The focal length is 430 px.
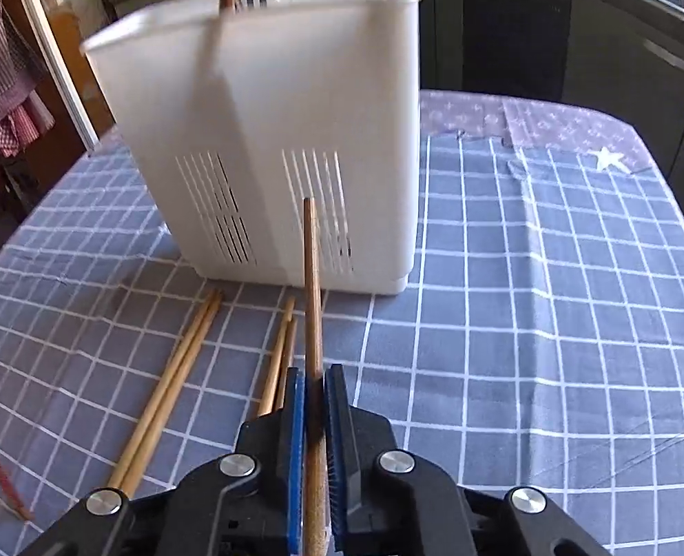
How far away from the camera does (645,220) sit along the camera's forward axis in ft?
0.838

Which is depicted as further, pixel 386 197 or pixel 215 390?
pixel 215 390

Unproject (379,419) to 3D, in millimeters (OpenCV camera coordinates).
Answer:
(9, 34, 100)

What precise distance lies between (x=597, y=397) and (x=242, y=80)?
0.216 m

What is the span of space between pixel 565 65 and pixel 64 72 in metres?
1.342

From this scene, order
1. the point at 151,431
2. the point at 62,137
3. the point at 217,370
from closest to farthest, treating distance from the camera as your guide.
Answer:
1. the point at 151,431
2. the point at 217,370
3. the point at 62,137

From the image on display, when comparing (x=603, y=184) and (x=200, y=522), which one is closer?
(x=200, y=522)

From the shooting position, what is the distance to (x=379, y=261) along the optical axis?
0.696 ft

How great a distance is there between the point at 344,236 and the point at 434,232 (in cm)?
8.6

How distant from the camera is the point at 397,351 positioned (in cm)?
21.1

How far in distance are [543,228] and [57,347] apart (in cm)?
33.1

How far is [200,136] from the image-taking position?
168mm

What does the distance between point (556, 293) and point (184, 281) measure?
0.228m

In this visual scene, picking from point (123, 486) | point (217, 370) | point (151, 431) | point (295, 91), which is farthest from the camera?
point (217, 370)

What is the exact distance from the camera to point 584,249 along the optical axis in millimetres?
244

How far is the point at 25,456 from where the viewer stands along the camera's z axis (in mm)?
180

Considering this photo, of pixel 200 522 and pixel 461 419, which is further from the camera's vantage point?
pixel 461 419

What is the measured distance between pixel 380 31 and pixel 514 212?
0.184 meters

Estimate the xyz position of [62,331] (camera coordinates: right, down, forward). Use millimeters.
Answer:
(-188, 36, 240)

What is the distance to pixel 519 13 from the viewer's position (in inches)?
37.67

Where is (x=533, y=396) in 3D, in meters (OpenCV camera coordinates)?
(0.094, 0.057, 0.186)

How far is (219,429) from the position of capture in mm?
191

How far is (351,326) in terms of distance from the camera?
8.84 inches
